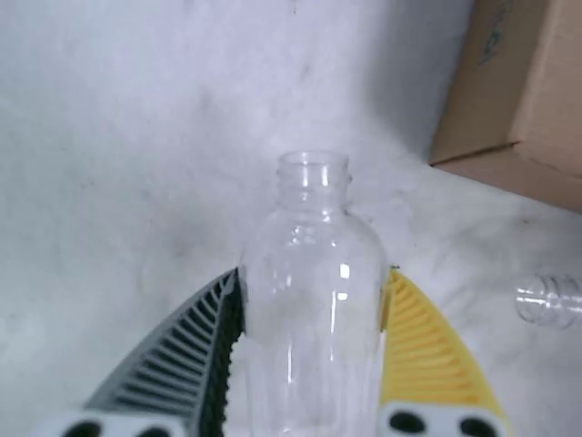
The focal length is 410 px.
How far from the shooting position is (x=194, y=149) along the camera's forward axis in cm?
15.5

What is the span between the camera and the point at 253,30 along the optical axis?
0.512ft

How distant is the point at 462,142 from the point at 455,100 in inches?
1.02

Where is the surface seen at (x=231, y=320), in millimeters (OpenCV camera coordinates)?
(-17, 27, 112)

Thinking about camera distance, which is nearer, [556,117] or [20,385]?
[556,117]

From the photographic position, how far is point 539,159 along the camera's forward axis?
10.4 centimetres

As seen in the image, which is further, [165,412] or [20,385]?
[20,385]

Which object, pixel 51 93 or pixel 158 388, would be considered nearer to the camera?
pixel 158 388

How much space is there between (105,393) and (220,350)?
1.01 inches

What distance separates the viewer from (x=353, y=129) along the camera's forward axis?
158 mm

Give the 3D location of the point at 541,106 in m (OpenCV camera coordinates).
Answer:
(0.062, -0.028, 0.102)

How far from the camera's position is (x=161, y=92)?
154mm

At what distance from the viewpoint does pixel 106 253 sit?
0.153 meters

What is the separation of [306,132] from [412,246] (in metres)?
0.060

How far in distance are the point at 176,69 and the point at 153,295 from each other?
0.085 meters

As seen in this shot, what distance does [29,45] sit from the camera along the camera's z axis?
0.151 m

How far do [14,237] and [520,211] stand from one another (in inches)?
7.56

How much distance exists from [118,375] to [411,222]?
0.114m

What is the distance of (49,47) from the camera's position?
0.152 metres

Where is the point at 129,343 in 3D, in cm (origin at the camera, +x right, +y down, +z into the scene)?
(-6.1, 4.6, 15.3)

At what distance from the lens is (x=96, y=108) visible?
6.01 inches
